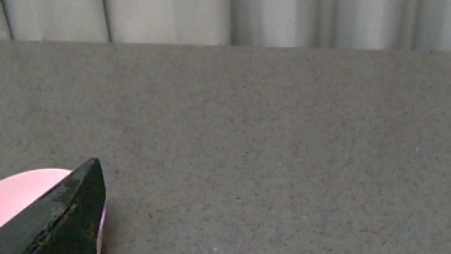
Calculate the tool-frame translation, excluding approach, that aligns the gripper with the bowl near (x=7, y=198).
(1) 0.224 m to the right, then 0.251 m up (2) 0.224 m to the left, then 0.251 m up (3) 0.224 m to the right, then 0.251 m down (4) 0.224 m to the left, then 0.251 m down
4

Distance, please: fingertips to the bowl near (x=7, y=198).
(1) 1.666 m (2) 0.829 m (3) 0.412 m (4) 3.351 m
3

